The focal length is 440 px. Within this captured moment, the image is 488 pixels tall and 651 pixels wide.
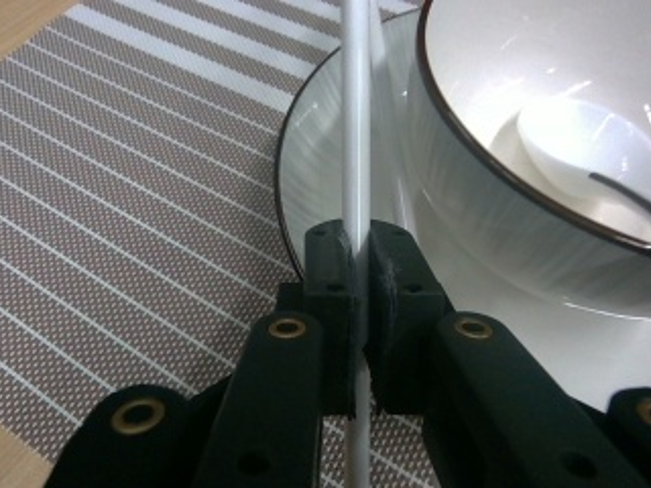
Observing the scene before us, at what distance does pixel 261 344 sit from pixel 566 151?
0.404 ft

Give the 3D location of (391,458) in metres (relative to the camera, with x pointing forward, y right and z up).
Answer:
(0.128, 0.019, -0.062)

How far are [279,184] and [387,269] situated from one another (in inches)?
2.31

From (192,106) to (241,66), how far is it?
33 millimetres

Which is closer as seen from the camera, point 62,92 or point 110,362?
point 110,362

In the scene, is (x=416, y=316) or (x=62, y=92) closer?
(x=416, y=316)

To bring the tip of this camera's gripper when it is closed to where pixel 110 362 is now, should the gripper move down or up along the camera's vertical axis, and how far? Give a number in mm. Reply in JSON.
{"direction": "down", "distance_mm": 30}

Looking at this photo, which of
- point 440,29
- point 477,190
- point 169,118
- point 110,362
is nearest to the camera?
point 477,190

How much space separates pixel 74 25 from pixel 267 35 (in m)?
0.10

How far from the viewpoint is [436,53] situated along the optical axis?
115mm

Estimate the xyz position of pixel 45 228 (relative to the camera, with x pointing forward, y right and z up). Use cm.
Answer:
(16.2, -10.5, 0.6)

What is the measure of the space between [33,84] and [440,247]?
0.20 meters

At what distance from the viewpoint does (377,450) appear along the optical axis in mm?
128

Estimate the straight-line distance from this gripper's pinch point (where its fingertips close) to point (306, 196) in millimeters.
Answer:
40

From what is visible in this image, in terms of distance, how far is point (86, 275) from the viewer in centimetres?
15.4

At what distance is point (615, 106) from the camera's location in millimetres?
147

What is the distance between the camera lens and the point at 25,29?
8.61 inches

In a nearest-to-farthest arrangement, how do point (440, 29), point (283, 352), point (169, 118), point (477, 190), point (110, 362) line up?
point (283, 352)
point (477, 190)
point (440, 29)
point (110, 362)
point (169, 118)

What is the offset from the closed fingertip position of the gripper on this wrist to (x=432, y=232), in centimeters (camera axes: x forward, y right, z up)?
(3.8, 3.0, 1.2)

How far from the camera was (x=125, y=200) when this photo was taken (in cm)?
17.0

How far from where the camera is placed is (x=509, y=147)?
0.15m

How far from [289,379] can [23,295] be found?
0.437 feet

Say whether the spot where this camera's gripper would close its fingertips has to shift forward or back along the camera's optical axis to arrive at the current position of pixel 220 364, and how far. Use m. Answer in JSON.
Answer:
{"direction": "forward", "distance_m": 0.026}

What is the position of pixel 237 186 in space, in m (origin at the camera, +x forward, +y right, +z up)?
(0.174, -0.035, 0.023)

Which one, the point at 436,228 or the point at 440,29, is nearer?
the point at 440,29

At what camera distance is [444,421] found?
73mm

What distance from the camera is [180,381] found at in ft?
0.45
